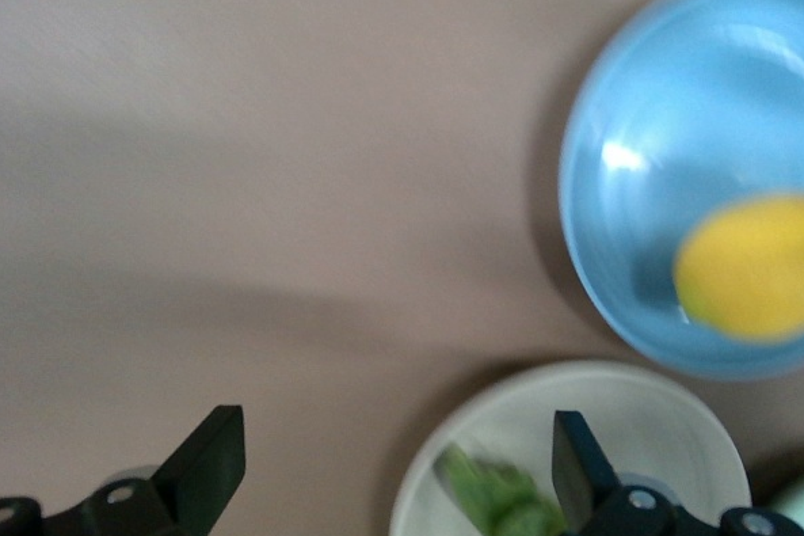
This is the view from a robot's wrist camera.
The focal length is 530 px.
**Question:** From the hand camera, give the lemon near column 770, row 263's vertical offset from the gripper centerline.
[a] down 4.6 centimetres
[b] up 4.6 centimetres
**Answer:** [b]

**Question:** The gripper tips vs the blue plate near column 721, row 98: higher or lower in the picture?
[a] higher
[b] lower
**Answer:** [b]

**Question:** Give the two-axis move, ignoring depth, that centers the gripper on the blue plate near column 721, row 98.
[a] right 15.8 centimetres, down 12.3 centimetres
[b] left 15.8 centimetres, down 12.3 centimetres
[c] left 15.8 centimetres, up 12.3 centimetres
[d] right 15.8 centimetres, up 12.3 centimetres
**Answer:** [d]

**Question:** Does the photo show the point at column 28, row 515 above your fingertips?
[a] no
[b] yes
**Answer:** [a]

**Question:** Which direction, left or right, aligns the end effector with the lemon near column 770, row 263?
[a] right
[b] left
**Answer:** [a]

